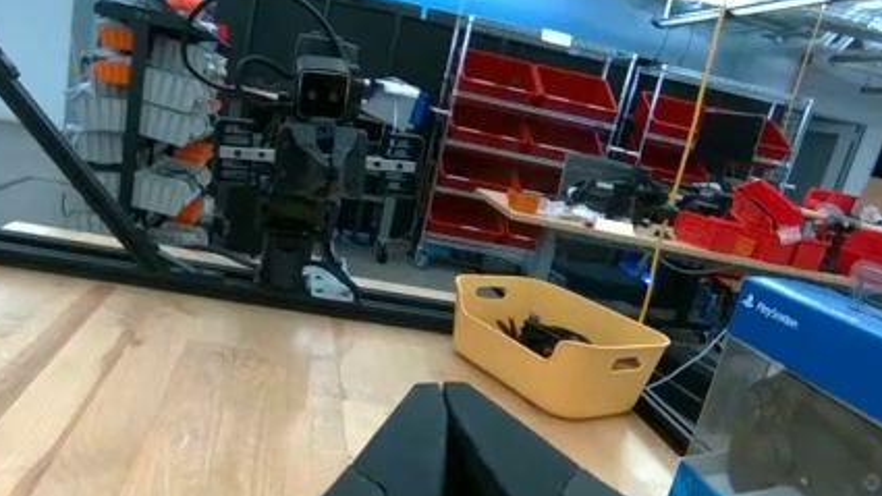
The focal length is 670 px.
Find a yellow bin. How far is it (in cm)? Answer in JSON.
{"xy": [584, 382], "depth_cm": 58.4}
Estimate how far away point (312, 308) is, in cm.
74.0
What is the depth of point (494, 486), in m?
0.072
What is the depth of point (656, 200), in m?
2.806
